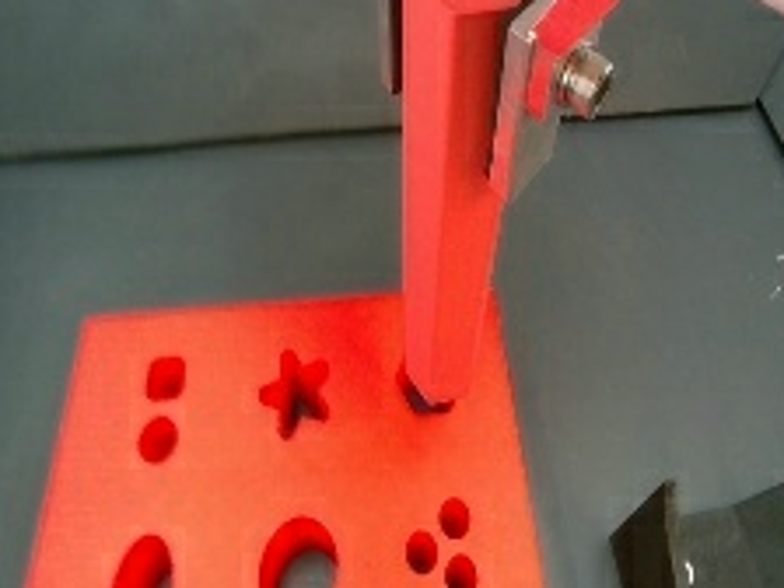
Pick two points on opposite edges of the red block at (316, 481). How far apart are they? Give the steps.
Physical span ~ 23.1 cm
Opposite edges: (50, 481), (523, 481)
Span in the image = 523 - 50 = 473 px
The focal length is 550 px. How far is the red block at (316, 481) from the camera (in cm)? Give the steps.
Distance = focal length * physical span / span in the image = 550 * 23.1 / 473 = 26.9 cm
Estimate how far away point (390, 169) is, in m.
0.434
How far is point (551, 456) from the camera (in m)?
0.338
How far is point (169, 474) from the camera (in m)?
0.268
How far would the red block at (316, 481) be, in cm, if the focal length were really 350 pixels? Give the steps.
Distance = focal length * physical span / span in the image = 350 * 23.1 / 473 = 17.1 cm
